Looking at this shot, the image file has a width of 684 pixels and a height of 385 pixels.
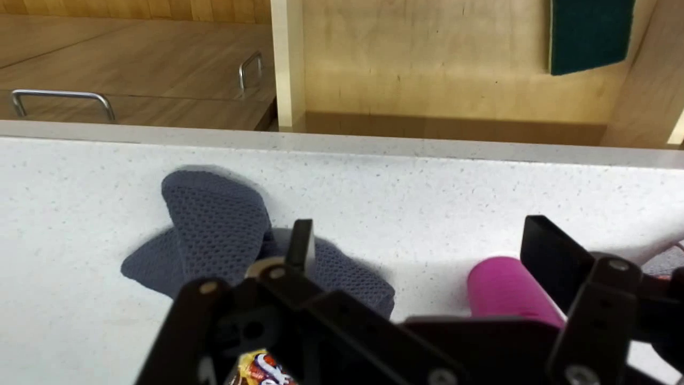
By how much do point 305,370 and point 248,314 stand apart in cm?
2.4

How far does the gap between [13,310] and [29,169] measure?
19.7 centimetres

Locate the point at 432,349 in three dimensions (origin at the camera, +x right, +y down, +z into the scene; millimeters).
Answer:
(17, 31, 77)

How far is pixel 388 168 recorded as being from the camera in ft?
1.00

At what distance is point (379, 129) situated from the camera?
1.444 feet

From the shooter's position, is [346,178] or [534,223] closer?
[534,223]

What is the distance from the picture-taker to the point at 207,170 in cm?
31.7

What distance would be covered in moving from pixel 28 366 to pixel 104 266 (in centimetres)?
22.7

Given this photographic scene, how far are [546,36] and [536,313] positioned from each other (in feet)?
0.88

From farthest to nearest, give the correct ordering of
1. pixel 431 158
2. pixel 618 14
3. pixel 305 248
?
1. pixel 618 14
2. pixel 431 158
3. pixel 305 248

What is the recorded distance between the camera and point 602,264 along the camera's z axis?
119 mm

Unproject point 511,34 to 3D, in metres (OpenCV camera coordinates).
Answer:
(0.165, -0.156, 0.388)

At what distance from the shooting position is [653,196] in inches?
12.04

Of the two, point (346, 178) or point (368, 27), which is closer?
point (346, 178)

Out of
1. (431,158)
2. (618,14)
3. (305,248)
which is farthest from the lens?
(618,14)

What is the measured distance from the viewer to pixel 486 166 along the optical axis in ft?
0.99

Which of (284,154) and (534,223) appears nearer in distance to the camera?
(534,223)

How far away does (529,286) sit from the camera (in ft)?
1.02

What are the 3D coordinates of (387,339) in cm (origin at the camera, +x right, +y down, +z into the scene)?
(0.9, 3.1, 8.2)

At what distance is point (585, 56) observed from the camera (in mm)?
381

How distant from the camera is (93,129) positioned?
32.2cm

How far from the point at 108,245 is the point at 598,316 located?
400mm

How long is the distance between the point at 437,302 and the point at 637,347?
0.725 feet
